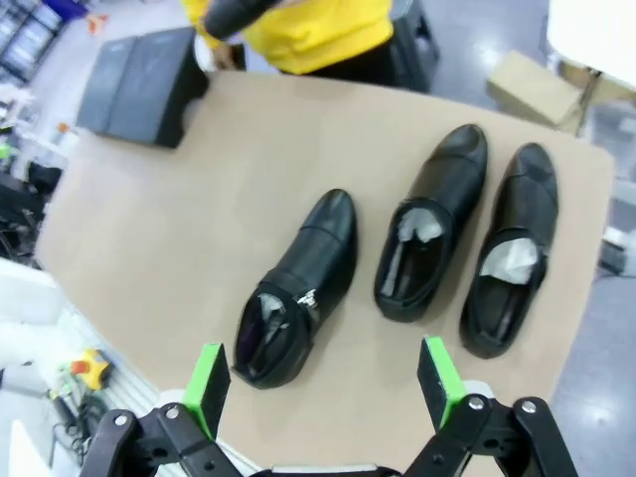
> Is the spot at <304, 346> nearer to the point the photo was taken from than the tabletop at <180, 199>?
yep
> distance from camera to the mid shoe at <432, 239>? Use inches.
15.1 in
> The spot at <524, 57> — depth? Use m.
1.091 m
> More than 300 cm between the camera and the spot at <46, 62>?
yep
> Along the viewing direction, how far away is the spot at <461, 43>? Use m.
1.429 m
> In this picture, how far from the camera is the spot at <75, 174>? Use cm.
81.8 cm
